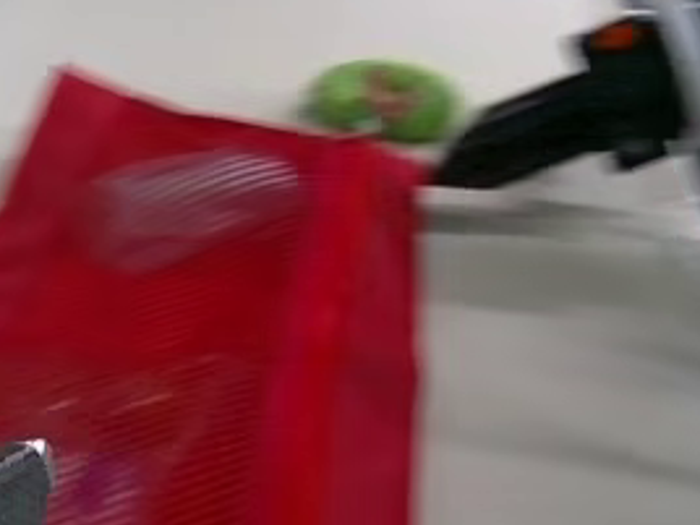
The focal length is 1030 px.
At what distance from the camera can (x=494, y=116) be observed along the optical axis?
439 millimetres

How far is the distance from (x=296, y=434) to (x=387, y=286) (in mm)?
93

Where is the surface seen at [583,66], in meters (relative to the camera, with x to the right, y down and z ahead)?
(0.094, -0.077, 0.426)

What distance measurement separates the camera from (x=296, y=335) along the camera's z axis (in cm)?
34.9

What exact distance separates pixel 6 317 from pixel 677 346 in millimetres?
240

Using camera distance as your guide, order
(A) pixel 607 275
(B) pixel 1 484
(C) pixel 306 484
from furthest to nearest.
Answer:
(A) pixel 607 275 > (C) pixel 306 484 > (B) pixel 1 484

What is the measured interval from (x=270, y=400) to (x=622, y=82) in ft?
0.647

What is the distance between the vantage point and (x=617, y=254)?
16.58 inches

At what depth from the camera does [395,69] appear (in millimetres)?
557

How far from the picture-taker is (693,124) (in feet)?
1.352

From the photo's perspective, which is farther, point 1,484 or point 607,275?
point 607,275

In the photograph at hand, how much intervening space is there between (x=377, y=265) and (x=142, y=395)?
114 millimetres

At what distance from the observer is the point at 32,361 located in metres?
0.331

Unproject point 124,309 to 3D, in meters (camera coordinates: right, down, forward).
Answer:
(-0.080, 0.017, 0.360)

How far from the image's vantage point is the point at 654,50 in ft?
1.348

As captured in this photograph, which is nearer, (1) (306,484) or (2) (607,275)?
(1) (306,484)

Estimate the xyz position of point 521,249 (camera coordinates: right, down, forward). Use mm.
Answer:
(69, -4, 422)

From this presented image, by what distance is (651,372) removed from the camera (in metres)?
0.360

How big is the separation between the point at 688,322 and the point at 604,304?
0.031 m

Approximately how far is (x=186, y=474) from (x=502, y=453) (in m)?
0.100

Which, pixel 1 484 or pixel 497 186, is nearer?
pixel 1 484

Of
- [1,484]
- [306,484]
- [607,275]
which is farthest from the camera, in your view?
[607,275]

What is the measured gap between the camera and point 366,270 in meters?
0.391
